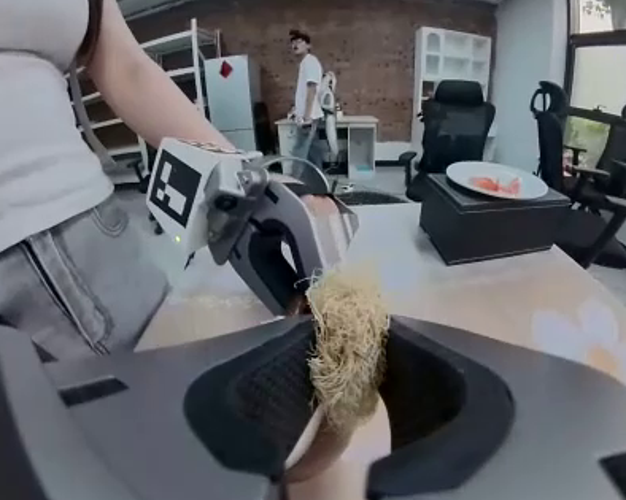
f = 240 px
1. Can you tell if the straw-coloured loofah scrubber located at x=347, y=346 is more than 0.2 metres away from the camera? Answer in JSON.
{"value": false}
2. Can you tell if the spot at pixel x=351, y=18 is more than 4 metres away from the camera? Answer in JSON.
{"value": false}
3. Can you tell if the spot at pixel x=301, y=194 is more than 0.09 metres away from the camera? Answer in JSON.
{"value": true}
4. Can you tell if the spot at pixel x=227, y=91 is more than 4 metres away from the camera? Answer in JSON.
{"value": false}
5. Can you tell if the spot at pixel x=186, y=54 is more than 1 metre away from the camera? Answer in JSON.
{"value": true}
6. Can you tell if the spot at pixel x=355, y=335 is more than 0.049 metres away from the camera? Answer in JSON.
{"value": true}
7. In this picture, how far from the camera is the spot at pixel x=191, y=7, in m? A rough figure will do. Answer in JSON.
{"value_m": 2.0}
